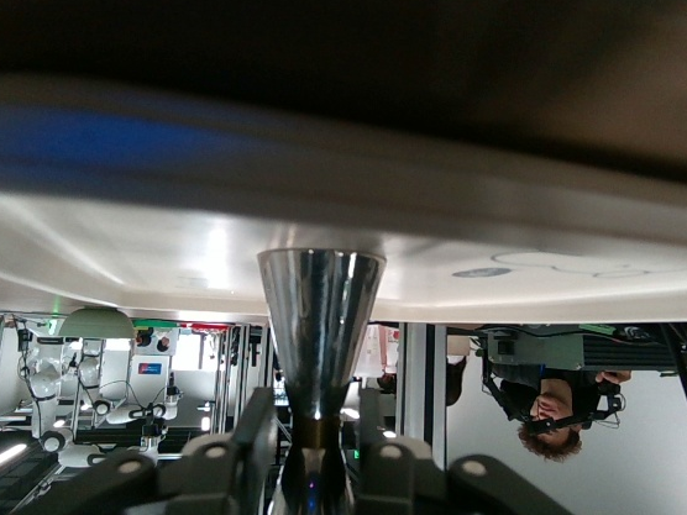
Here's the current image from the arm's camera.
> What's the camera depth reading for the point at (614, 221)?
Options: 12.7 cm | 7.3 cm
7.3 cm
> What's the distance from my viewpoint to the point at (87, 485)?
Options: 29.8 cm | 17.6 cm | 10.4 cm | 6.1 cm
10.4 cm
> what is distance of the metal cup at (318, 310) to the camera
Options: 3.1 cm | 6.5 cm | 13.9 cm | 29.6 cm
13.9 cm
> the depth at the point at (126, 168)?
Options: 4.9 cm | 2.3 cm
4.9 cm
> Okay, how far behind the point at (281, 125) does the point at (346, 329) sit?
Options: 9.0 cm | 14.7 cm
9.0 cm
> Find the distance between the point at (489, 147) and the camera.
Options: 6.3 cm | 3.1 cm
6.3 cm
